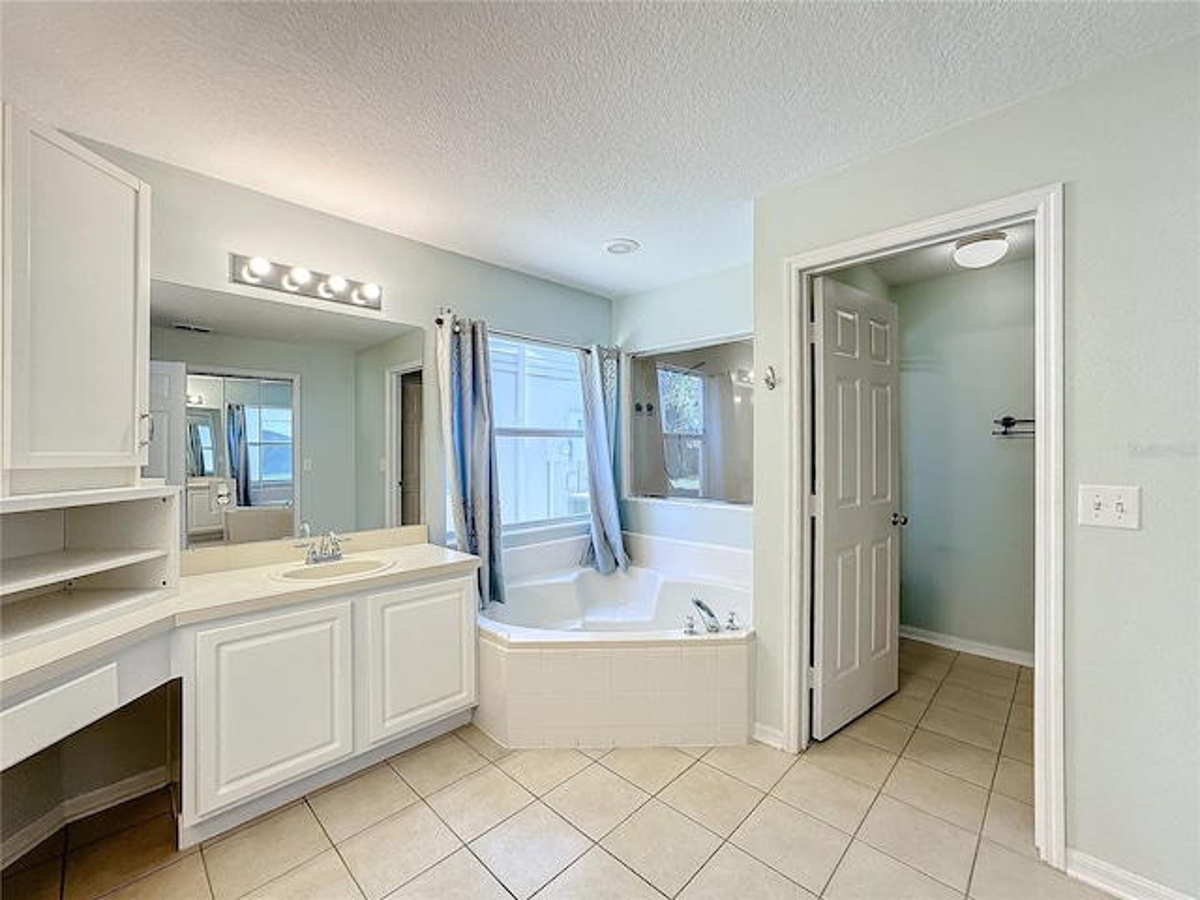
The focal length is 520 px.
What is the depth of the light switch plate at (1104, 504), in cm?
147.2
